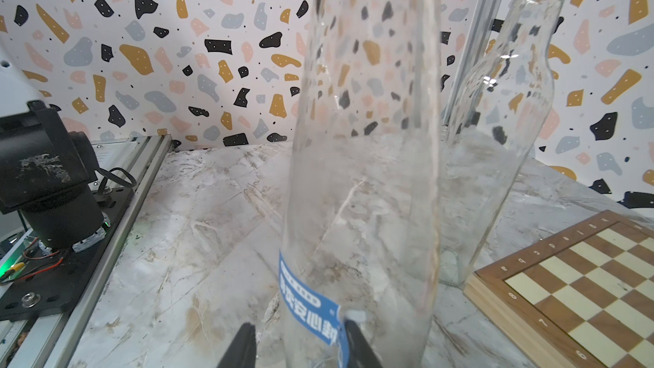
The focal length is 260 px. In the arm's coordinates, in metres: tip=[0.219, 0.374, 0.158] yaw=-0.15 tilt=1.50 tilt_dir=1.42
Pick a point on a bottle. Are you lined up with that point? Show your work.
Bottle: at (505, 98)
Where the gripper would land if it went straight down: below the picture
Error right in the picture ≈ 0.145 m
Error up in the picture ≈ 0.135 m
Picture right, in the arm's axes = (cos(yaw), sin(yaw)) = (cos(-0.15), sin(-0.15)) = (0.989, -0.149)
Picture up, in the arm's axes = (-sin(yaw), cos(yaw)) = (0.149, 0.989)
Move = error right * picture right + error up * picture up = 0.145 * (0.989, -0.149) + 0.135 * (0.149, 0.989) = (0.164, 0.112) m
Target = tip + move = (0.219, 0.374) + (0.164, 0.112) = (0.383, 0.486) m
Length of the move = sqrt(0.164^2 + 0.112^2) = 0.199 m
Lined up (within 0.02 m)? 0.199 >= 0.02, so no
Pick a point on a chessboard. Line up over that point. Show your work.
Chessboard: at (580, 297)
Where the gripper would land if it went straight down: below the picture
Error right in the picture ≈ 0.251 m
Error up in the picture ≈ 0.098 m
Picture right, in the arm's axes = (cos(yaw), sin(yaw)) = (cos(-0.15), sin(-0.15)) = (0.989, -0.149)
Picture up, in the arm's axes = (-sin(yaw), cos(yaw)) = (0.149, 0.989)
Move = error right * picture right + error up * picture up = 0.251 * (0.989, -0.149) + 0.098 * (0.149, 0.989) = (0.263, 0.060) m
Target = tip + move = (0.219, 0.374) + (0.263, 0.060) = (0.482, 0.434) m
Length of the move = sqrt(0.263^2 + 0.060^2) = 0.270 m
Lined up already (within 0.02 m)? 0.270 >= 0.02, so no
